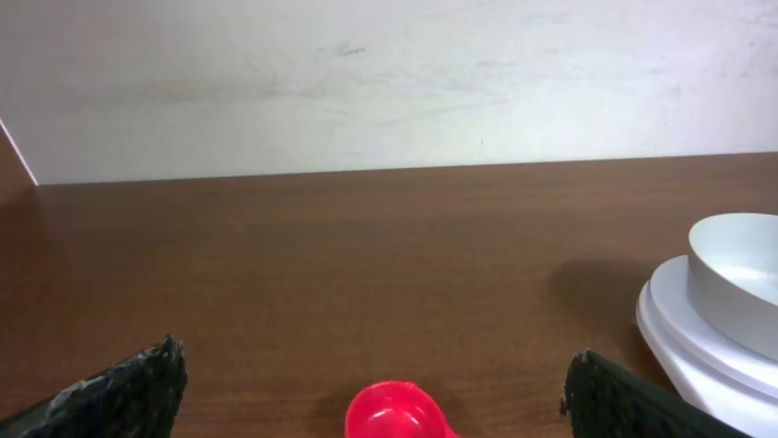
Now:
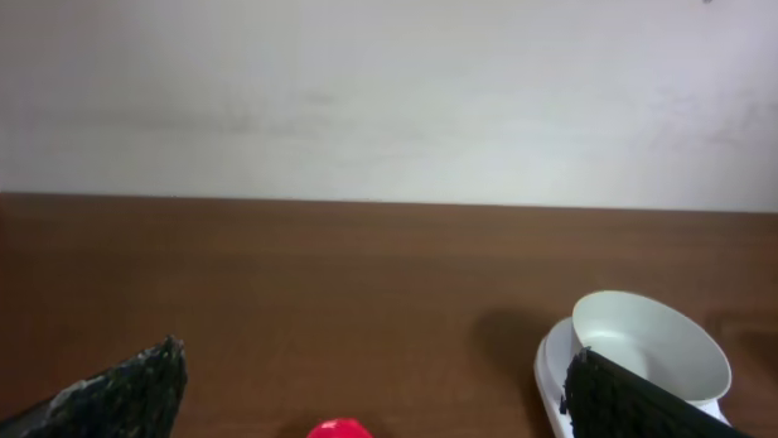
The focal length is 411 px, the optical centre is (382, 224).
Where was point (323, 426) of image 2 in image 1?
[370, 390]
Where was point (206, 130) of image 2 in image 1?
[227, 99]
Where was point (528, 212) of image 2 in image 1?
[592, 165]
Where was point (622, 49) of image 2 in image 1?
out of view
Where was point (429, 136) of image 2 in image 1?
[471, 84]
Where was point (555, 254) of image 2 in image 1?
[633, 202]
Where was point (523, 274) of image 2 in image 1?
[599, 224]
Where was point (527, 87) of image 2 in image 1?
[582, 14]
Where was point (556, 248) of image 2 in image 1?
[633, 196]
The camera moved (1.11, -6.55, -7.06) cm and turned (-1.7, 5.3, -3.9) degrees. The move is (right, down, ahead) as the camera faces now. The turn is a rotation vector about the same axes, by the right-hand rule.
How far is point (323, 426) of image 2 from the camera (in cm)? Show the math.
Match in image 1: (370, 390)
Lens distortion: small
Corrected for the turn = (370, 390) rotated by (1.7, -5.3, 3.9) degrees = (321, 375)
Shift in y = 375 - 426 = -51 px
Pixels from centre = 375 - 224 = 151 px
Depth = (focal length * move down - pixels from centre * move ahead) / shift = (411 * (-6.55) - 151 * (-7.06)) / (-51) = (-2692.05 - (-1066.06)) / (-51) = -1625.99 / (-51) = 31.9 cm
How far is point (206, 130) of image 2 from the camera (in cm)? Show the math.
Match in image 1: (227, 99)
Lens distortion: small
Corrected for the turn = (227, 99) rotated by (1.7, -5.3, 3.9) degrees = (190, 68)
Shift in y = 68 - 130 = -62 px
Pixels from centre = 68 - 224 = -156 px
Depth = (focal length * move down - pixels from centre * move ahead) / shift = (411 * (-6.55) - (-156) * (-7.06)) / (-62) = (-2692.05 - 1101.36) / (-62) = -3793.41 / (-62) = 61.2 cm
